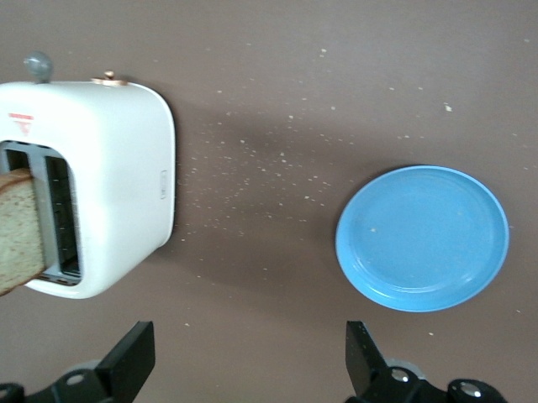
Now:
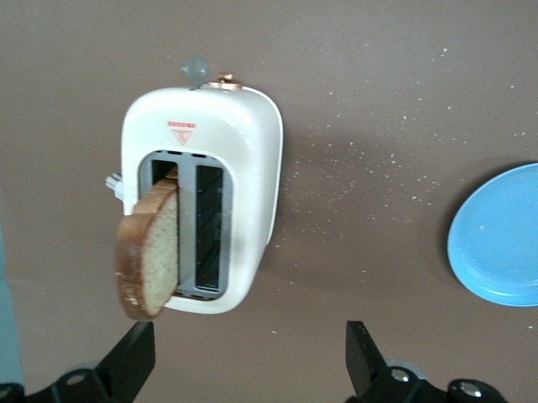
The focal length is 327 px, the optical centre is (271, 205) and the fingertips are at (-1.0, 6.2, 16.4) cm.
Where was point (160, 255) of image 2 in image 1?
[2, 239]
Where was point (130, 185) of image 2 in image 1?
out of view
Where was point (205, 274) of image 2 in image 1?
[76, 261]
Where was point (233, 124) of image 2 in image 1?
[70, 117]
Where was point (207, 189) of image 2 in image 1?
[63, 179]
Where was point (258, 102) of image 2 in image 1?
[126, 97]
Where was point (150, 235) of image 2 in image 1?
out of view
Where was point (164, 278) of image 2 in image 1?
[13, 261]
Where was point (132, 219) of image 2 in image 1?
out of view
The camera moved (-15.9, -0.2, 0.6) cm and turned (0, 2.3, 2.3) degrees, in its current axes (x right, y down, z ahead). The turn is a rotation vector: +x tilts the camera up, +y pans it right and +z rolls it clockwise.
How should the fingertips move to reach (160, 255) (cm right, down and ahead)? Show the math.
In image 1: (2, 239)
Lens distortion: small
With the camera's turn undone = (2, 239) rotated by (0, -2.3, -2.3) degrees = (-19, 252)
Parallax in x = -19 - 160 = -179 px
Pixels from centre = -19 - 271 = -290 px
Depth = (focal length · move right - pixels from centre · move ahead) / parallax = (327 · (-15.9) - (-290) · 0.6) / (-179) = (-5199.3 - (-174)) / (-179) = -5025.3 / (-179) = 28.1 cm
Right of the camera = (x - centre x) · depth / focal length = (160 - 271) · 28.1 / 327 = -9.5 cm
Down from the camera = (y - centre y) · depth / focal length = (255 - 205) · 28.1 / 327 = 4.3 cm
Offset = (right, down, depth) - fingertips = (-9.5, 4.3, 28.1) - (-1.0, 6.2, 16.4) = (-8.5, -1.9, 11.7) cm
Between the fingers? no
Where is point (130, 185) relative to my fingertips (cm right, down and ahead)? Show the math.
In image 1: out of view, so can't triangulate
Estimated depth ≈ 29.5 cm
Right of the camera = (x - centre x) · depth / focal length = (130 - 271) · 29.5 / 327 = -12.7 cm
Down from the camera = (y - centre y) · depth / focal length = (185 - 205) · 29.5 / 327 = -1.8 cm
Offset = (right, down, depth) - fingertips = (-12.7, -1.8, 29.5) - (-1.0, 6.2, 16.4) = (-11.7, -8.0, 13.1) cm
Between the fingers? no
